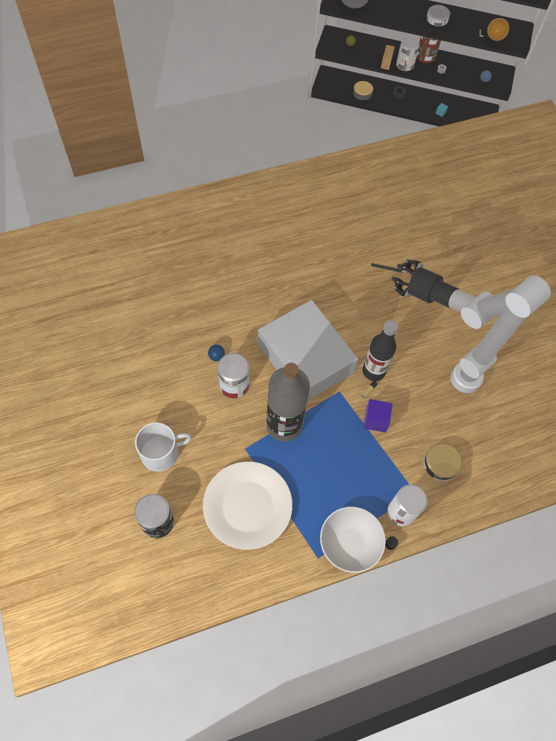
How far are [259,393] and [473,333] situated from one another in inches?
23.04

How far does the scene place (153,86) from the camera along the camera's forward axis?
119.90 inches

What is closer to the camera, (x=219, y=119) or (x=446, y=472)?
(x=446, y=472)

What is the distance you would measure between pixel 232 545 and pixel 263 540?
0.230 ft

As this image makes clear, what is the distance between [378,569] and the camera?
85.97 inches

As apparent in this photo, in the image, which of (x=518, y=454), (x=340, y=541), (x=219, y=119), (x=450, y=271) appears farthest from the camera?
(x=219, y=119)

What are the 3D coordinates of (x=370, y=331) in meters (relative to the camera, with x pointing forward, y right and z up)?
(1.797, 0.240, 0.103)

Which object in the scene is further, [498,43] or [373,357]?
[498,43]

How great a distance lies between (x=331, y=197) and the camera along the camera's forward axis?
6.502 feet

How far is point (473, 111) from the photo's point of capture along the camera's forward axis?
3.04 meters

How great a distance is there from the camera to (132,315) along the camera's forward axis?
179.0 centimetres

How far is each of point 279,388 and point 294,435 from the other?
0.24 metres

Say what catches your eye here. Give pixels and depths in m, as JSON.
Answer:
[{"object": "bowl", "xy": [352, 539], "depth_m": 1.558}]

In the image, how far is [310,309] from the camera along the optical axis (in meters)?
1.73

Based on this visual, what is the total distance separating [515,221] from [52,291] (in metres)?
1.30

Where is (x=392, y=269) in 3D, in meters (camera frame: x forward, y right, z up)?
(1.698, 0.280, 0.248)

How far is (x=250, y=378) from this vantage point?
1726 millimetres

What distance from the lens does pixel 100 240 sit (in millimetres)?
1888
